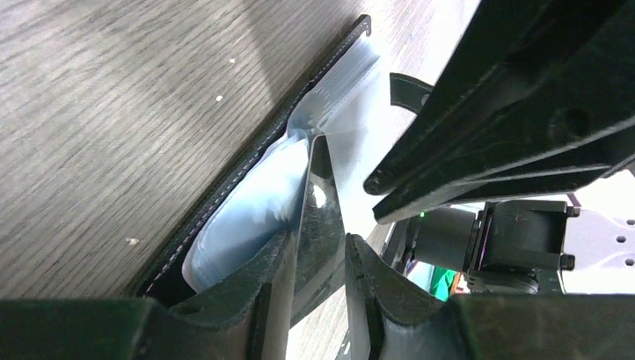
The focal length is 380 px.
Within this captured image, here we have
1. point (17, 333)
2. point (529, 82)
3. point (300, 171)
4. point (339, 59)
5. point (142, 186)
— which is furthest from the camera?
point (339, 59)

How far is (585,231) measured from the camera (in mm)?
297

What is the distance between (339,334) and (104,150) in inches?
9.05

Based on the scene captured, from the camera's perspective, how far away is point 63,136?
2.84 inches

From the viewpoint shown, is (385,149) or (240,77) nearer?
(240,77)

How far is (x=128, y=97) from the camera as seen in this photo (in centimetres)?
8.3

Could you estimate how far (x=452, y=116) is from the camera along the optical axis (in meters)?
0.119

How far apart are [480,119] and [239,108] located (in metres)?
0.075

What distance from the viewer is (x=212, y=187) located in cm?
11.4

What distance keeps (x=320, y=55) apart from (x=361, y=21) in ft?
0.132

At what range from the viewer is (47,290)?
0.245 feet

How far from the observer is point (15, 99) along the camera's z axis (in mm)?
64

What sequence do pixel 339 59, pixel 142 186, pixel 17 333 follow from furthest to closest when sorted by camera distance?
1. pixel 339 59
2. pixel 142 186
3. pixel 17 333

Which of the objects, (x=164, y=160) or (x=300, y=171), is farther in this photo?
(x=300, y=171)

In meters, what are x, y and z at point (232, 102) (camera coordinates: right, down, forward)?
(-0.025, -0.023, 0.114)

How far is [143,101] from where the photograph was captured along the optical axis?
0.284ft

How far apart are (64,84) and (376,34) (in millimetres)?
175

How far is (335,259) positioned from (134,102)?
0.379ft

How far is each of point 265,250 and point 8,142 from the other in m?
0.070

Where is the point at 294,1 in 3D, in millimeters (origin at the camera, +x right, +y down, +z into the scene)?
(-8, -62, 133)

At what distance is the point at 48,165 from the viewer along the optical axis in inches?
2.78

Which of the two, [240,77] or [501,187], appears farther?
[501,187]

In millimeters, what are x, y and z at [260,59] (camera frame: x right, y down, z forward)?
(-18, -38, 123)
